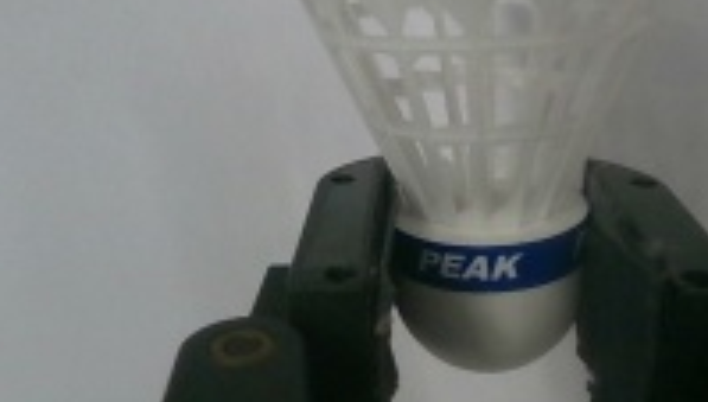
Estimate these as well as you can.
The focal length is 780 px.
lens-to-pixel 474,211 distance:
8 cm
lens-to-pixel 677,229 distance:
8 cm
lens-to-pixel 321,58 distance:
19 cm
lens-to-pixel 396,55 distance:
7 cm
lens-to-pixel 55,115 distance:
20 cm
lens-to-pixel 144,108 distance:
20 cm
pixel 539,257 camera range:
9 cm
